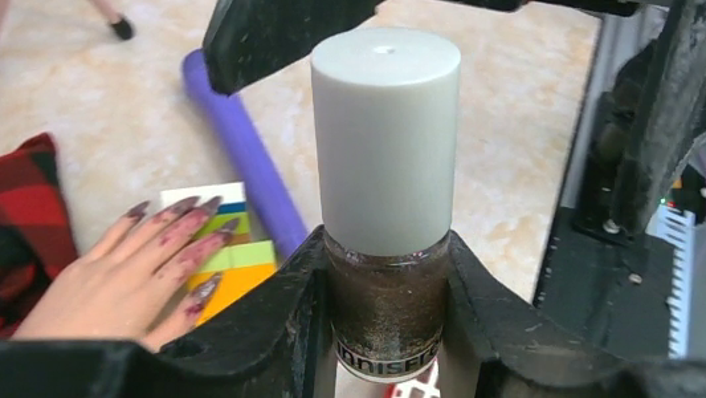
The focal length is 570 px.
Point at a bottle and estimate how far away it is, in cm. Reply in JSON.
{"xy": [386, 69], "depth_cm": 8.1}
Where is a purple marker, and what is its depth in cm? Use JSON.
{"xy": [269, 197], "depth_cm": 47.0}
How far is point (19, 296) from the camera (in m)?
0.379
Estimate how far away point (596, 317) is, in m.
0.482
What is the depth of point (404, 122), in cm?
8.2
